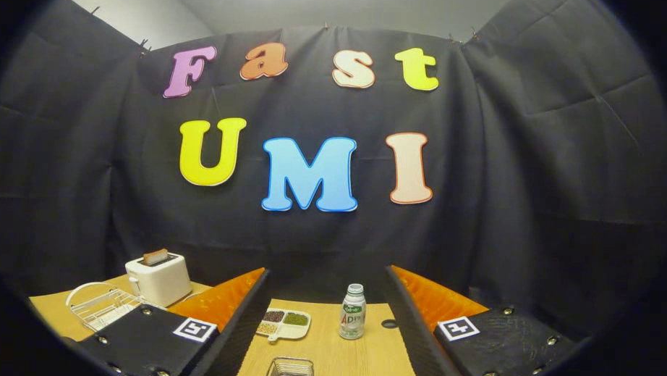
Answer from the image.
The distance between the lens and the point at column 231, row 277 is 81.2 centimeters.
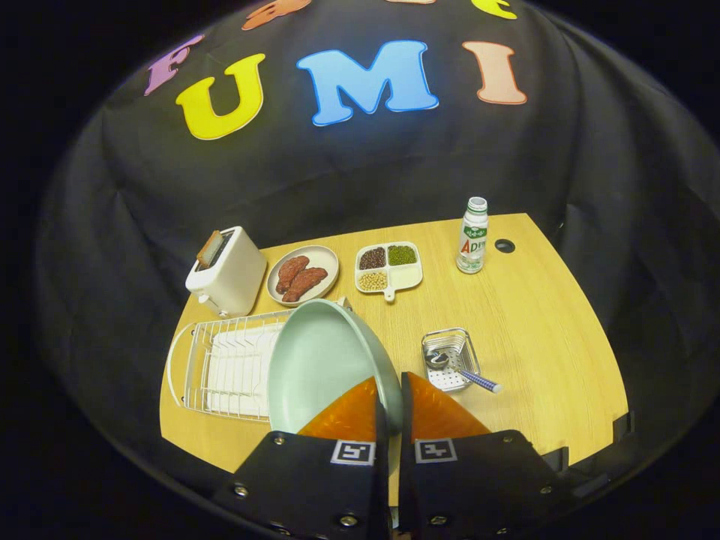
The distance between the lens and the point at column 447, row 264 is 54.8 centimeters.
